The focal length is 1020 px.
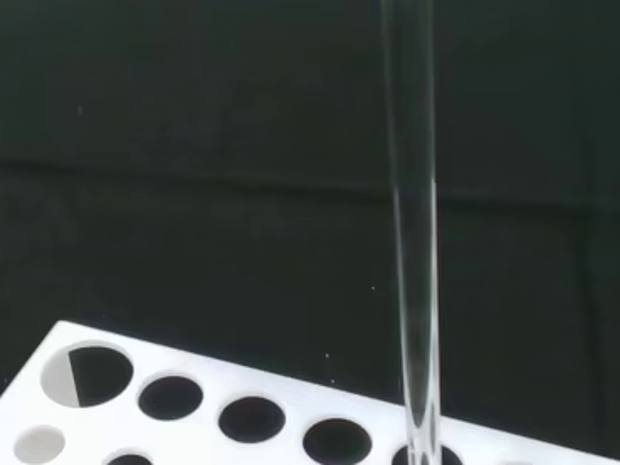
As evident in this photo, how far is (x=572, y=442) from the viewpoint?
43.7 centimetres

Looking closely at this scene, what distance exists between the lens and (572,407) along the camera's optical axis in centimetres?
45.2

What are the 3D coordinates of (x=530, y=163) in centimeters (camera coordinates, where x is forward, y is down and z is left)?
(59.5, -3.9, -12.4)

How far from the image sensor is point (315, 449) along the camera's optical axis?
351mm

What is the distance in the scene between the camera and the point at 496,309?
19.66 inches

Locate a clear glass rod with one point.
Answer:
(412, 195)

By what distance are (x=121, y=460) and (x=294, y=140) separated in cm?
32.2

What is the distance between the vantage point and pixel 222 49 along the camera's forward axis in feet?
2.307

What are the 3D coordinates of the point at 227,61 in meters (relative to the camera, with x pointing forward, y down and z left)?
(0.689, -0.115, 0.055)

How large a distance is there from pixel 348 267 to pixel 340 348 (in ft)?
0.190

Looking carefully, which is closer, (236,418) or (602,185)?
(236,418)

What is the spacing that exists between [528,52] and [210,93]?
21.1 centimetres

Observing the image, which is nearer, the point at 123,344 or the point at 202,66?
the point at 123,344

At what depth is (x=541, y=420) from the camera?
44.6 centimetres

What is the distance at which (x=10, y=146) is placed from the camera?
2.002ft

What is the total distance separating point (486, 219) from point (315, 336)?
128 mm

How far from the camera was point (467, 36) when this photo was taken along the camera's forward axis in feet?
2.338

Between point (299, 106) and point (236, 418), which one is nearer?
point (236, 418)
